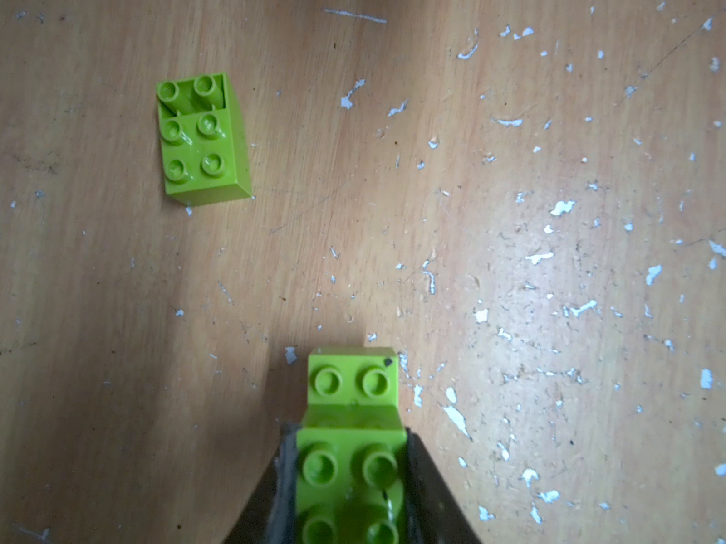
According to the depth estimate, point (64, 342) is 13.7cm from the camera.
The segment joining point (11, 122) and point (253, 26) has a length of 12.9cm.
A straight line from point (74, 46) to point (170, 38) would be 4.9cm long.
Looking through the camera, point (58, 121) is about 14.3cm away.
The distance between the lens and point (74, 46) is 14.6cm.
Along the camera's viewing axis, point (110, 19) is 14.7cm out.
